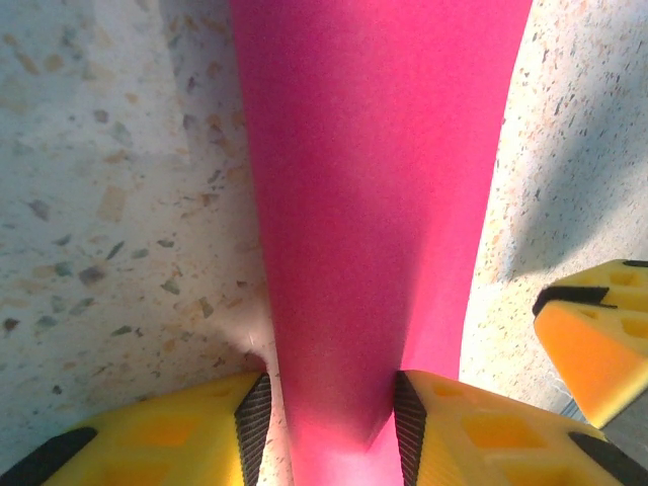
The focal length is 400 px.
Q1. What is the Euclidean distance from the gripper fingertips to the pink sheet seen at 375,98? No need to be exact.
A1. Around 0.06 metres

